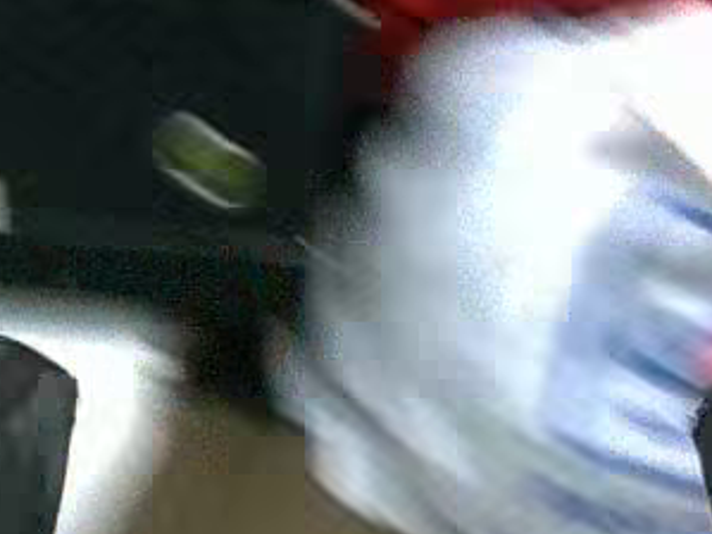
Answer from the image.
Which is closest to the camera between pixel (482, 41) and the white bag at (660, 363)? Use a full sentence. For pixel (482, 41) versus the white bag at (660, 363), closer to the camera is the white bag at (660, 363).
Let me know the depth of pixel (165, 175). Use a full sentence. Along the camera's viewing axis, pixel (165, 175) is 14.1 inches out.
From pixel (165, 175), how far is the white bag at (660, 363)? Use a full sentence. From pixel (165, 175) to the white bag at (660, 363) it is 7.5 inches.
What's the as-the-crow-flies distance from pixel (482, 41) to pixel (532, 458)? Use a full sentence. A straight line from pixel (482, 41) to pixel (532, 458) would be 7.2 inches long.
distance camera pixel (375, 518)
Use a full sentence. Pixel (375, 518) is at a depth of 14.9 inches.
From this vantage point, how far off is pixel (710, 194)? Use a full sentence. In this image, the depth of pixel (710, 194) is roughly 13.2 inches.
